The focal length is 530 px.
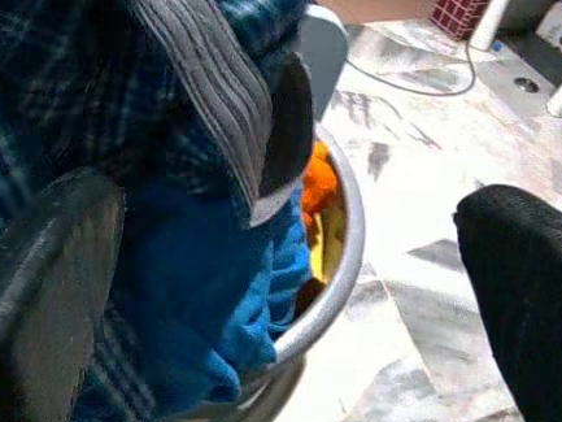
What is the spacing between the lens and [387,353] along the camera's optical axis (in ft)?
3.28

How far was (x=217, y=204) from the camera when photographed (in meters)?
0.23

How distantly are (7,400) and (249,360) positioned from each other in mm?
215

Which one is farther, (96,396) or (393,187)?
(393,187)

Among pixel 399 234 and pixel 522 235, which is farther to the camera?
pixel 399 234

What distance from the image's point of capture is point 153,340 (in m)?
0.24

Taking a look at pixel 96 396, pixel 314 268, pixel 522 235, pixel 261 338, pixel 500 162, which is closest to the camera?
pixel 522 235

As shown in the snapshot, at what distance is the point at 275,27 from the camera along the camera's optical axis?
0.17 meters

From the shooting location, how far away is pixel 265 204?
254 mm

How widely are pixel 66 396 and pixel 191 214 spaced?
15.6 centimetres

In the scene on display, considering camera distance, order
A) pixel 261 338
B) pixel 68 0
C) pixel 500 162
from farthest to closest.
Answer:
pixel 500 162 → pixel 261 338 → pixel 68 0

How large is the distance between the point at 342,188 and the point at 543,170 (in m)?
1.25

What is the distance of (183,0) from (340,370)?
89.2cm

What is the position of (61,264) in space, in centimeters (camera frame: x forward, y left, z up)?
(6.9, 3.0, -0.7)

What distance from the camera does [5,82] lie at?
0.13 m

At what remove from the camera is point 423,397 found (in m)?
0.96

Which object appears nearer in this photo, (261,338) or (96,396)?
(96,396)

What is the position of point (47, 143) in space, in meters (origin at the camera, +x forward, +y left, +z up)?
(0.155, 0.072, 0.020)

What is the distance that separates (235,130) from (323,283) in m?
0.21

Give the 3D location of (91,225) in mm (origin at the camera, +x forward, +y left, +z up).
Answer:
(81, 30, -2)

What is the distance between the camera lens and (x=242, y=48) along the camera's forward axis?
0.17m

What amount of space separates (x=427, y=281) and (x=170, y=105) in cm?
103.5

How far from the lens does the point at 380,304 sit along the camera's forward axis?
1069 millimetres
